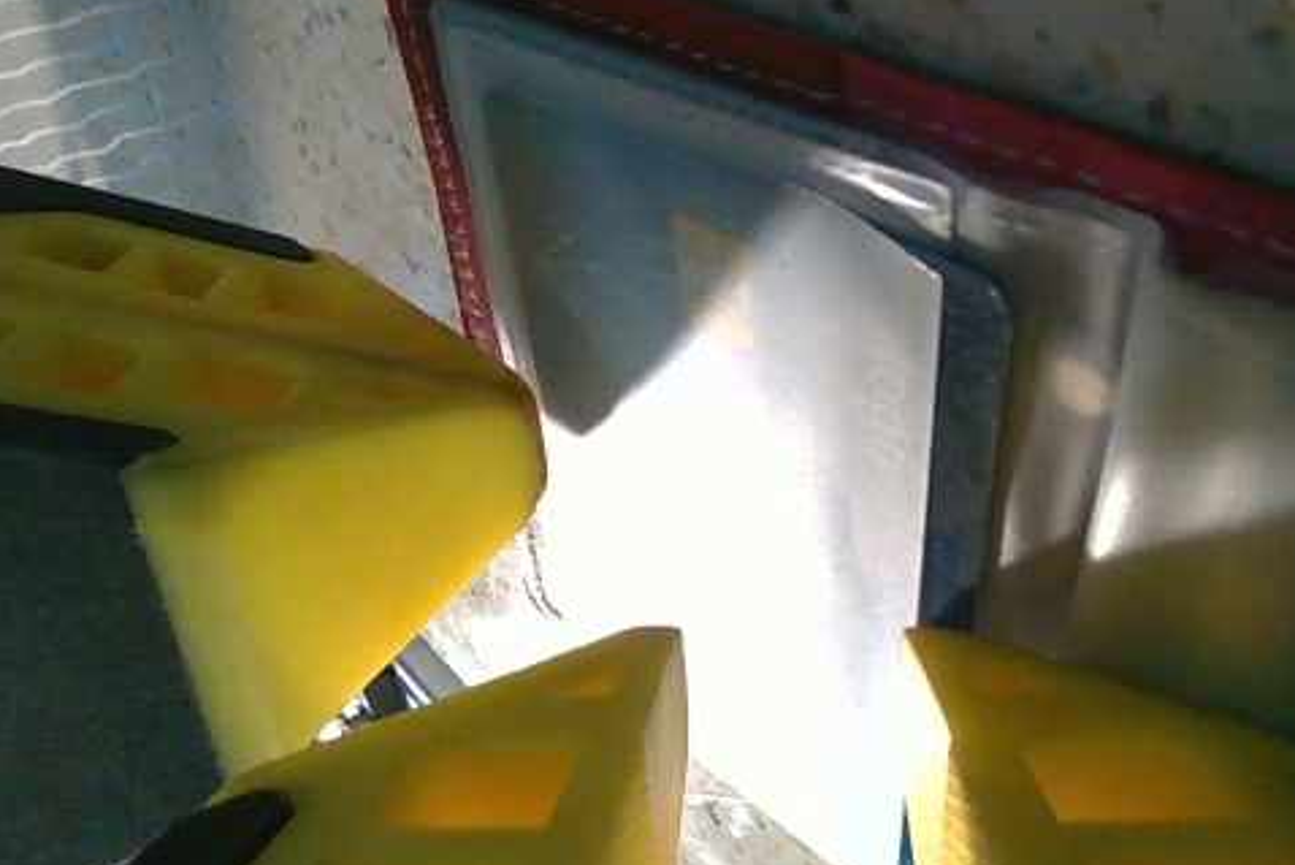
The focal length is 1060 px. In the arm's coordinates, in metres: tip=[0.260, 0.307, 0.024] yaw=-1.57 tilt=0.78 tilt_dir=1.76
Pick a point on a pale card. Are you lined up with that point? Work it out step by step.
Pale card: pixel (749, 437)
Spot straight below the gripper: (857, 622)
Error right in the image: about -0.013 m
Error up in the image: about 0.015 m
Image right, in the arm's axes = (cos(yaw), sin(yaw)) = (cos(-1.57), sin(-1.57)) = (0.001, -1.000)
Image up, in the arm's axes = (-sin(yaw), cos(yaw)) = (1.000, 0.001)
Move = error right * image right + error up * image up = -0.013 * (0.001, -1.000) + 0.015 * (1.000, 0.001) = (0.015, 0.013) m
New position = tip + move = (0.260, 0.307) + (0.015, 0.013) = (0.275, 0.320) m
Length of the move = sqrt(0.015^2 + 0.013^2) = 0.01985 m
Lined up (within 0.02 m)? 0.01985 < 0.02, so yes
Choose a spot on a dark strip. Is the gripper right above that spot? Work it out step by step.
Dark strip: pixel (971, 437)
Spot straight below the gripper: (857, 622)
Error right in the image: about 0.010 m
Error up in the image: about 0.028 m
Image right, in the arm's axes = (cos(yaw), sin(yaw)) = (cos(-1.57), sin(-1.57)) = (0.001, -1.000)
Image up, in the arm's axes = (-sin(yaw), cos(yaw)) = (1.000, 0.001)
Move = error right * image right + error up * image up = 0.010 * (0.001, -1.000) + 0.028 * (1.000, 0.001) = (0.028, -0.010) m
New position = tip + move = (0.260, 0.307) + (0.028, -0.010) = (0.288, 0.297) m
Length of the move = sqrt(0.028^2 + (-0.010)^2) = 0.030 m
Lined up (within 0.02 m)? 0.030 >= 0.02, so no
